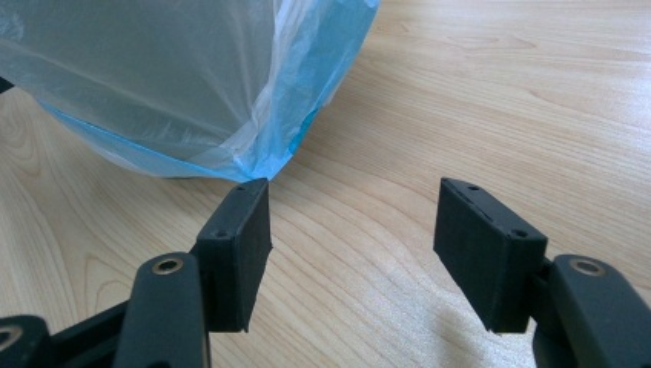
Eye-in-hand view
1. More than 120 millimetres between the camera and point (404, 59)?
yes
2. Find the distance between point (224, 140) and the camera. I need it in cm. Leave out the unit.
17.5
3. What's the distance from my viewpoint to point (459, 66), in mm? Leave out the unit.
229
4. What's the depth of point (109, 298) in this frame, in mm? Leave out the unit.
172
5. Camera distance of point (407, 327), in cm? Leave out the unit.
12.9
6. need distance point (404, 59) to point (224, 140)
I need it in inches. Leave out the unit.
6.1
